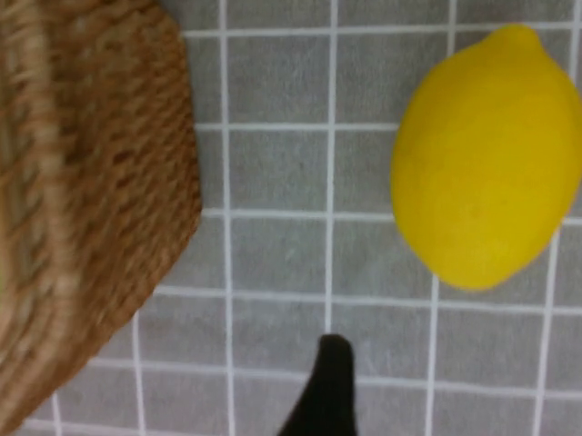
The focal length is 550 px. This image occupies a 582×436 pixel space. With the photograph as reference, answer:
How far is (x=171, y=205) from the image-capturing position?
9.06 inches

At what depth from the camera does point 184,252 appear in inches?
10.62

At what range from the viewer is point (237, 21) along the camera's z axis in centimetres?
24.4

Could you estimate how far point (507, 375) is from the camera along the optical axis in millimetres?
264

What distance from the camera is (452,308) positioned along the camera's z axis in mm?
260

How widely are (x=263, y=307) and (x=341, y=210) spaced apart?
2.42 inches

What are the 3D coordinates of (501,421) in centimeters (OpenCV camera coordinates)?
(10.3, 9.4, 27.0)

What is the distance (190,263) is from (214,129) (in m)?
0.066

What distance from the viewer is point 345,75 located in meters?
0.244

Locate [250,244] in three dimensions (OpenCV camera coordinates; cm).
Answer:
(-1.9, 0.7, 26.3)

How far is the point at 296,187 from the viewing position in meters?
0.256

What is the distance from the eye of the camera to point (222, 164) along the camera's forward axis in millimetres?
258

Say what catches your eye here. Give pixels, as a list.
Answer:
- lemon (486,154)
- basket wall (91,209)

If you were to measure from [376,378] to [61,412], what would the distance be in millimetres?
165

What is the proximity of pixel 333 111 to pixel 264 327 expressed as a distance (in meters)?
0.109
